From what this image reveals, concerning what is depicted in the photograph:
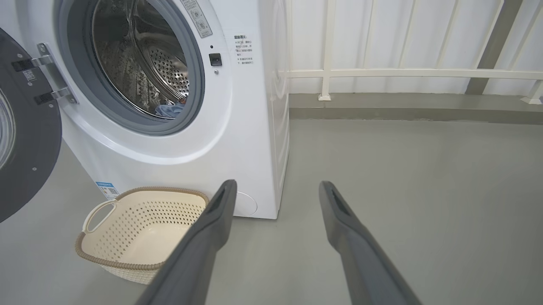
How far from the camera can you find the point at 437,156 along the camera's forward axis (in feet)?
2.631

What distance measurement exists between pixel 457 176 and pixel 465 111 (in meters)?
0.557

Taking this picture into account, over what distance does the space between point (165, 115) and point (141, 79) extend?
19.1 cm

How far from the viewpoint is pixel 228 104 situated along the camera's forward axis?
0.427 metres

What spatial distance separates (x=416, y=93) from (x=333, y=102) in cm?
49.2

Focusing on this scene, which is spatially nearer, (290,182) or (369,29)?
(290,182)

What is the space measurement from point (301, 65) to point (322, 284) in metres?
1.022

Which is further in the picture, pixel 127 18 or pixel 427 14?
pixel 427 14

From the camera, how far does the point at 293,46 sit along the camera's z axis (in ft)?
3.538

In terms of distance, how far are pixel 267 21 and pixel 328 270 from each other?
1.759ft

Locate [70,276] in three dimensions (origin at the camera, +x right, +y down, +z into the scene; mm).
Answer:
(-521, 322, 506)

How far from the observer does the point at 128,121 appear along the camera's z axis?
1.635 ft

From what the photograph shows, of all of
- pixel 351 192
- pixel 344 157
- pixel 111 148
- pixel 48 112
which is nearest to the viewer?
pixel 48 112

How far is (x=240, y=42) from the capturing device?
348 millimetres

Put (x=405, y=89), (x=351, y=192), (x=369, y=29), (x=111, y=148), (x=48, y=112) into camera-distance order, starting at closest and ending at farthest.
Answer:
(x=48, y=112), (x=111, y=148), (x=351, y=192), (x=369, y=29), (x=405, y=89)

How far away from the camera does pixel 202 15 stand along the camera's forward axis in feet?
1.138

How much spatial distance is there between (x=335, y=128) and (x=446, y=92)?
27.28 inches

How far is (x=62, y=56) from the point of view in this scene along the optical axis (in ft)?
1.382

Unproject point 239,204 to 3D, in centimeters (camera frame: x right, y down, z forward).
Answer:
(-8.6, 14.3, 56.9)

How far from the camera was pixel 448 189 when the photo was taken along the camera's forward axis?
650 mm

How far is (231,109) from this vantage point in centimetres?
42.0

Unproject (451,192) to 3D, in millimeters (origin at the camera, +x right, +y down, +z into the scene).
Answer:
(569, 125, 637)

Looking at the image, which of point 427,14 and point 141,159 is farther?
point 427,14
